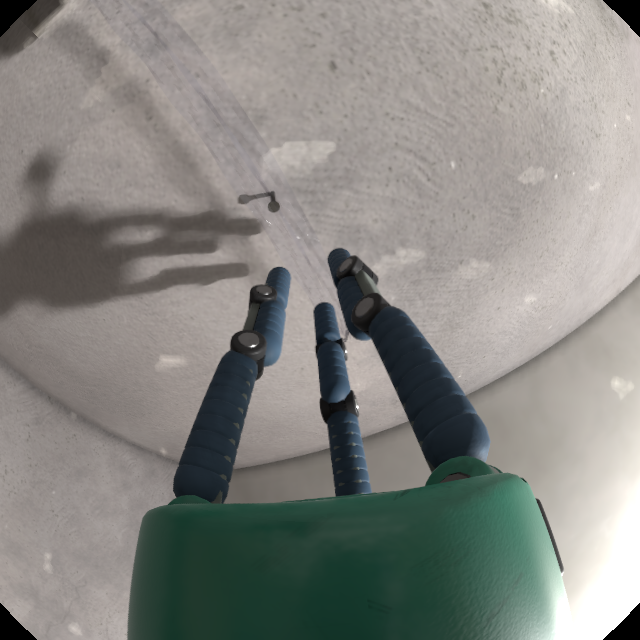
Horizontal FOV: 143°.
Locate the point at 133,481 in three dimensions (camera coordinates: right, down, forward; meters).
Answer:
(-0.507, 0.439, 0.471)

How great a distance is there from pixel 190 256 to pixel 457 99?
11.35 inches

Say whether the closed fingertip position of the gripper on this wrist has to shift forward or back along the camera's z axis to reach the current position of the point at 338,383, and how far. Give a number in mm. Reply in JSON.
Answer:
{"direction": "back", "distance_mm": 42}

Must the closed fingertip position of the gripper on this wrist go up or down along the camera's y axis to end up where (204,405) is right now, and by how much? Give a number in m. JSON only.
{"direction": "down", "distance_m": 0.046}

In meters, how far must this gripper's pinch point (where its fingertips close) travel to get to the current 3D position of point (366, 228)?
0.104

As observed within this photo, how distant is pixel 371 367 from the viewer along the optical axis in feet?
1.278

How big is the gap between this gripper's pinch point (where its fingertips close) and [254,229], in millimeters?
96

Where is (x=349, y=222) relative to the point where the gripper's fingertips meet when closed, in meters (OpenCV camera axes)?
(0.030, -0.071, 0.057)

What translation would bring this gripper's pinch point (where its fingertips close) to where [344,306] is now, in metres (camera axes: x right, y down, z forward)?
(0.014, 0.013, -0.057)

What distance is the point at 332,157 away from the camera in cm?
17.9

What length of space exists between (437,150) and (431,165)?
1.6 centimetres

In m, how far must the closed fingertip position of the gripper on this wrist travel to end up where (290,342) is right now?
0.168

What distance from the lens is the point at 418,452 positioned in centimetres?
53.0

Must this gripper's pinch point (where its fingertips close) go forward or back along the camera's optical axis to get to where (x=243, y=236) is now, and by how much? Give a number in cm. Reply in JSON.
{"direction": "forward", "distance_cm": 5.1}

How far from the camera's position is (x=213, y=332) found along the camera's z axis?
29.3 centimetres

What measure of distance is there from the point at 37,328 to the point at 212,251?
0.355 m

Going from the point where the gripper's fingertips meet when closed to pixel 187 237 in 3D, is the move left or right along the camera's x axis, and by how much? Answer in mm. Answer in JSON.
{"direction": "left", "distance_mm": 119}

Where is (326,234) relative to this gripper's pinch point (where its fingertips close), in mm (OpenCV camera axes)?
(9, -61, 63)

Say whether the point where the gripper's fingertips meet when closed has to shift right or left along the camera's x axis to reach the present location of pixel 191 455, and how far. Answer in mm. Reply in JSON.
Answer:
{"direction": "left", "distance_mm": 32}

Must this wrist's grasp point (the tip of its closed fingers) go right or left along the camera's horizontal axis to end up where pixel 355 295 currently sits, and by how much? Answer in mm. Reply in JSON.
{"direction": "right", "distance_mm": 18}
